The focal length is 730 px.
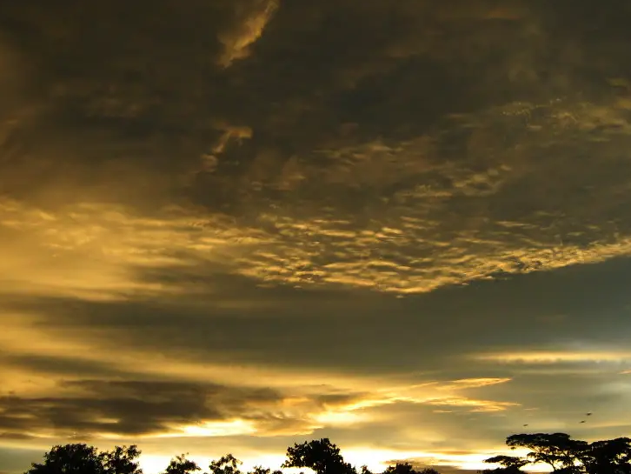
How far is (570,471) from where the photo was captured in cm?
5452

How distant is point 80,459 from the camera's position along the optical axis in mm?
51486

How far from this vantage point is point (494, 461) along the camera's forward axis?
55066 millimetres

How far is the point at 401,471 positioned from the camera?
52409 millimetres

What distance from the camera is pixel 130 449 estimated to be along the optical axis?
5357 centimetres

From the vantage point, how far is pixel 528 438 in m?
56.2

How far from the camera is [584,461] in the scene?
55977 millimetres

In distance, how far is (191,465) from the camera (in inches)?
2233
